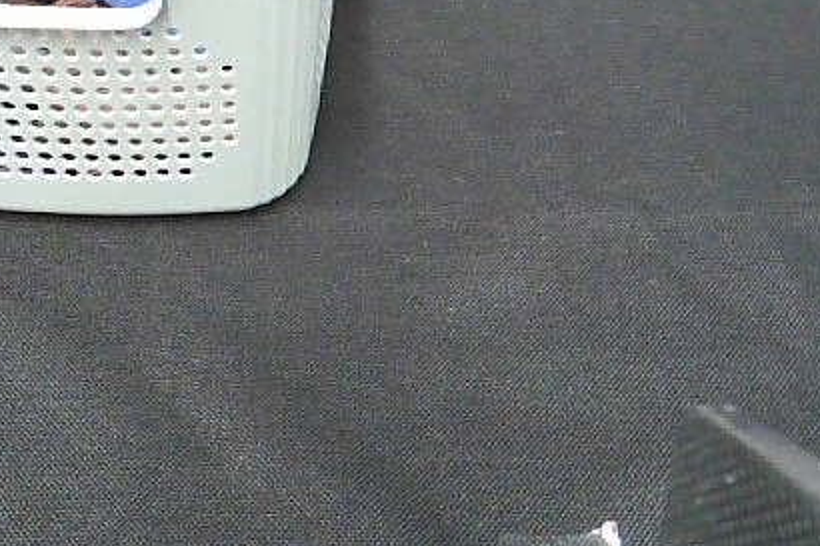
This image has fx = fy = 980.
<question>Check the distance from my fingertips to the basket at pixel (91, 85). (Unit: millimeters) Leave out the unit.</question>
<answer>304</answer>
